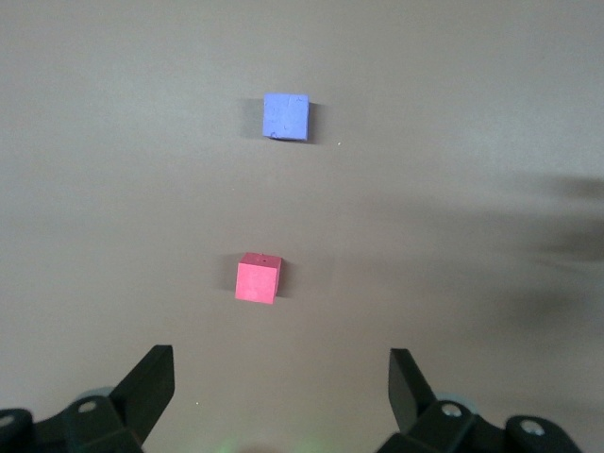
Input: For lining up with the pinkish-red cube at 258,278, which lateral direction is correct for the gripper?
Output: left
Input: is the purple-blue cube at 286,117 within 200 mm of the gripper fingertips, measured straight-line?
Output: no
